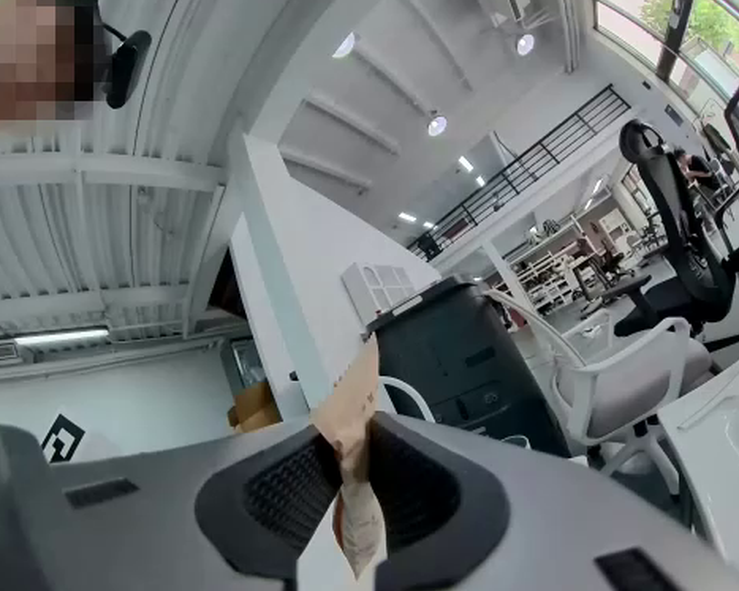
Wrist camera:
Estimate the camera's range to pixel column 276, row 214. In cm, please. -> approximately 105.5 cm
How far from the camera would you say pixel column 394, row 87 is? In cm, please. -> approximately 394.8 cm
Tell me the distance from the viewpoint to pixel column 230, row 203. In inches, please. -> approximately 63.0 in
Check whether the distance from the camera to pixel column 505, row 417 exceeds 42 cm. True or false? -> true
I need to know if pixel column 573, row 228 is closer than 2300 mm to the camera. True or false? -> false
